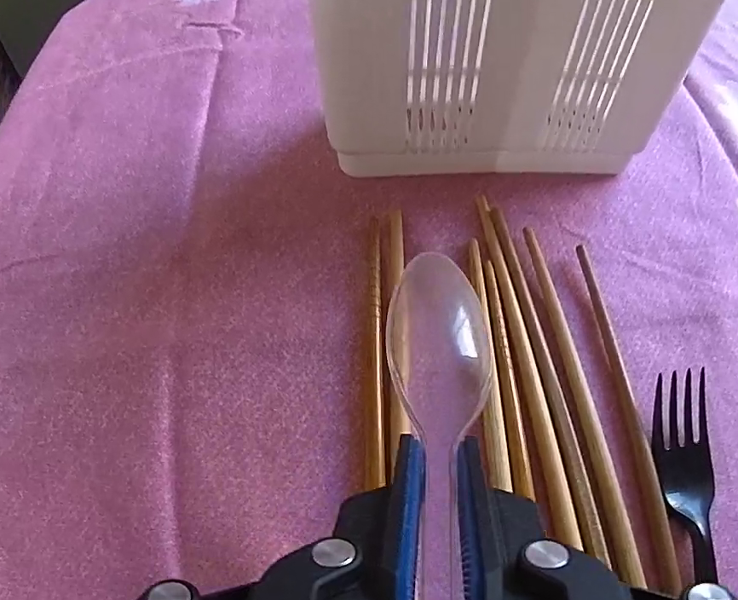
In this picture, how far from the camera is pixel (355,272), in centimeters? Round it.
20 cm
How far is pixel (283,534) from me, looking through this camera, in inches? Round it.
6 in
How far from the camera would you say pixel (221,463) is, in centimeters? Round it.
17 cm
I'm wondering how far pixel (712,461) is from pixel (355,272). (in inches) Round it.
6 in
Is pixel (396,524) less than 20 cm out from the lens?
Yep
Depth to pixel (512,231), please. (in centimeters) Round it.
20 cm
